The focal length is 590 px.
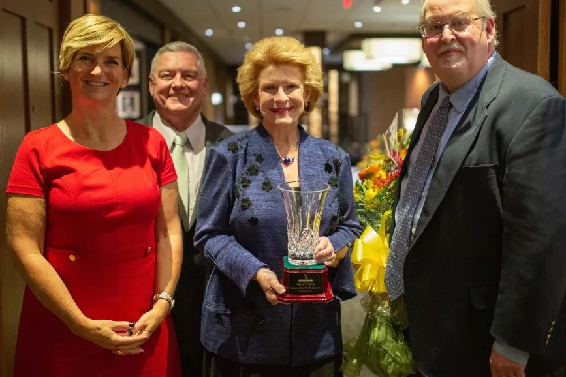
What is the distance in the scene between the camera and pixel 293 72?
1775 mm

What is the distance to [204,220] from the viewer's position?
1766 mm

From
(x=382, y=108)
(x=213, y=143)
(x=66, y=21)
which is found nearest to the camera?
(x=213, y=143)

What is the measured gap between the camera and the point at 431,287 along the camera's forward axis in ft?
5.10

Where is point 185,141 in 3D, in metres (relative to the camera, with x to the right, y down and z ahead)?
(-0.38, -0.18, 2.28)

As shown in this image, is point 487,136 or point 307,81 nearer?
point 487,136

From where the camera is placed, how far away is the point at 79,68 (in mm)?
1643

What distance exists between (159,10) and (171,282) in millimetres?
7570

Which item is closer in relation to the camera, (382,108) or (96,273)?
(96,273)

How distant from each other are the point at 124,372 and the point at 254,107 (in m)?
0.90

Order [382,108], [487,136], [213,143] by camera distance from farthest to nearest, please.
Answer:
[382,108]
[213,143]
[487,136]

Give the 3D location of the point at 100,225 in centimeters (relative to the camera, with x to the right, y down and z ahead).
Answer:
(-51, 10, 165)

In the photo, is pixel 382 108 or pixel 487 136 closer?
pixel 487 136

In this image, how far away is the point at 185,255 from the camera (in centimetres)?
217

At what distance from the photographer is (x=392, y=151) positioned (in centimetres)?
225

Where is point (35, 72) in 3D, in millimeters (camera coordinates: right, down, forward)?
(-1061, -497, 2546)

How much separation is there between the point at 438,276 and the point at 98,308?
3.13 feet

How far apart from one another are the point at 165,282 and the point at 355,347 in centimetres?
62

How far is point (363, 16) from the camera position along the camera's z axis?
10.7 m

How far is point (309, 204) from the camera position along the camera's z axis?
5.19 ft

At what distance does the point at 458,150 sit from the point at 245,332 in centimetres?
81

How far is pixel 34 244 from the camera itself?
1.61 metres

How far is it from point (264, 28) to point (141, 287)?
10633 mm
